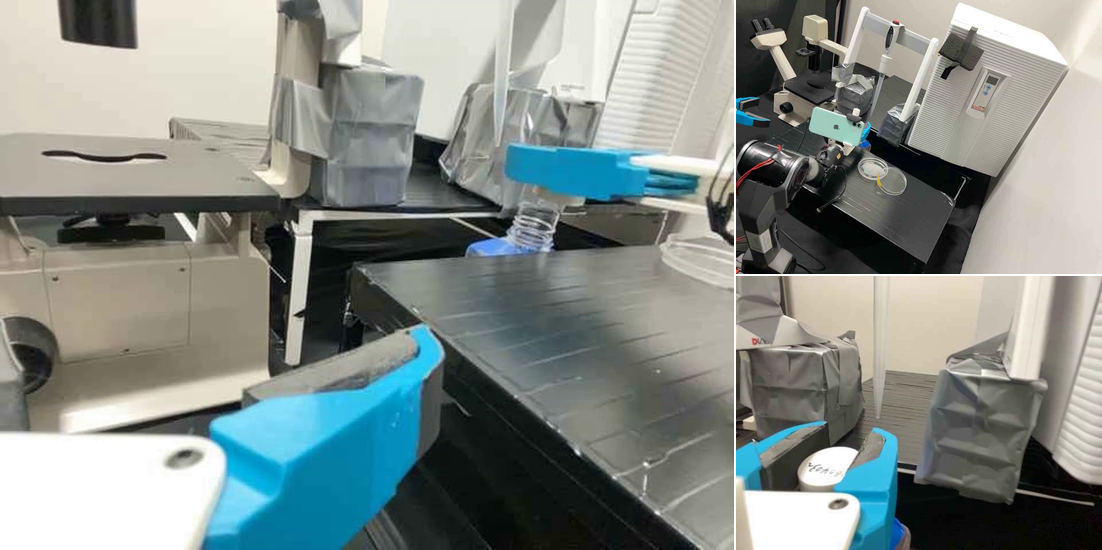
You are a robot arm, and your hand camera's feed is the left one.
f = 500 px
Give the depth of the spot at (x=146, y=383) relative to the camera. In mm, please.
About 383 millimetres

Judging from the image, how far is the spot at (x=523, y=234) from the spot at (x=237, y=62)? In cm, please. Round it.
About 76 centimetres

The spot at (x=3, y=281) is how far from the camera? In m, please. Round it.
About 0.32 metres

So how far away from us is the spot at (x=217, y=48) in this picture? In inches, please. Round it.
About 37 inches

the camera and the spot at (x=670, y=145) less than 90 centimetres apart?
Yes

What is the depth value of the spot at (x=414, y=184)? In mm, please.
About 569 millimetres

